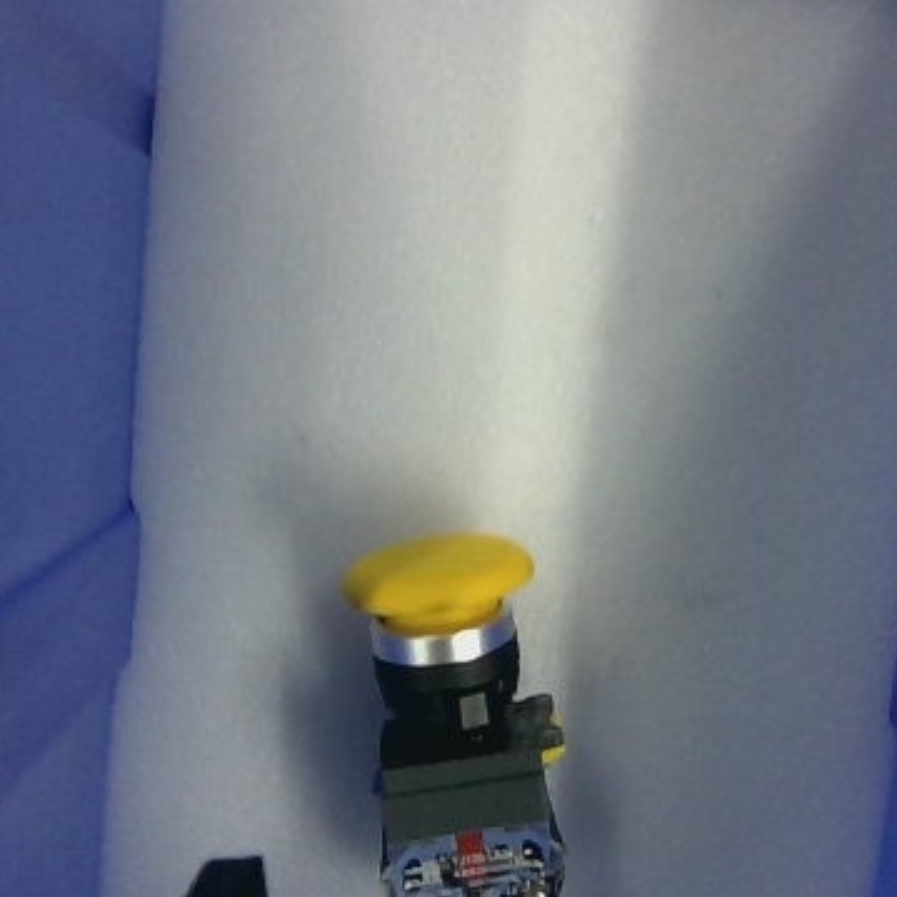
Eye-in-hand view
A horizontal line sweeps up the photo from the bottom edge. Which of the white foam or the yellow button seen at (x=443, y=583) does it touch first?
=> The yellow button.
Reading the photo row by row from the top, which of the white foam or the yellow button seen at (x=443, y=583) would you reach first?
=> The white foam.
